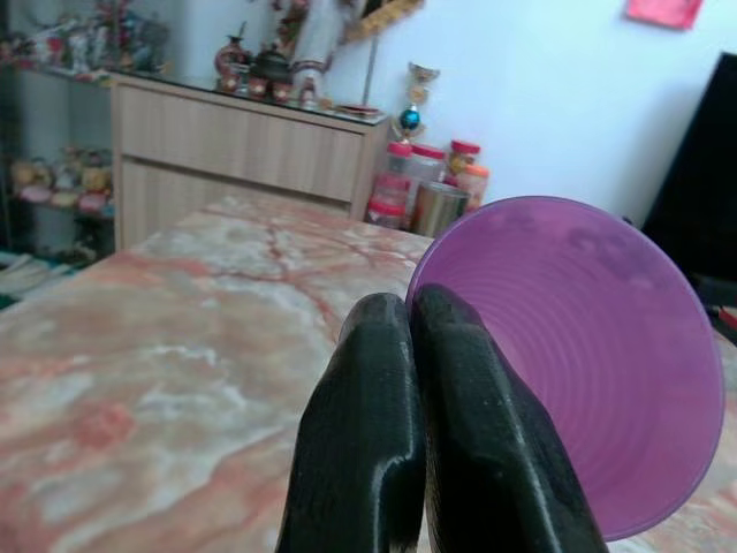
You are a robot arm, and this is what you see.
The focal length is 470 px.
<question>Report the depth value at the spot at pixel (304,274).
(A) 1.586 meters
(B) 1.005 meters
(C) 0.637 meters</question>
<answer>C</answer>
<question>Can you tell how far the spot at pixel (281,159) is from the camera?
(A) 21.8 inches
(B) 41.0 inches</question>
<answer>B</answer>
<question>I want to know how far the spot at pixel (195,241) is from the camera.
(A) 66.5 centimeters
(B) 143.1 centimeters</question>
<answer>A</answer>
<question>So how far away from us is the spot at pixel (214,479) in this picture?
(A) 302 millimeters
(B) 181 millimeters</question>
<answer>A</answer>
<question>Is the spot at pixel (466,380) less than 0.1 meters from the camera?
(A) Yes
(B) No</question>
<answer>A</answer>
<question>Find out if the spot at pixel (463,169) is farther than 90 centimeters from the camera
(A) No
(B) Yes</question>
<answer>B</answer>
